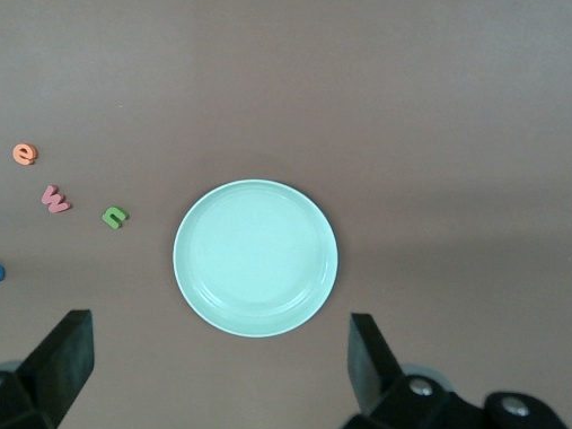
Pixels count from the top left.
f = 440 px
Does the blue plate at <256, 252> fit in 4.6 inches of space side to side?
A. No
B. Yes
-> A. No
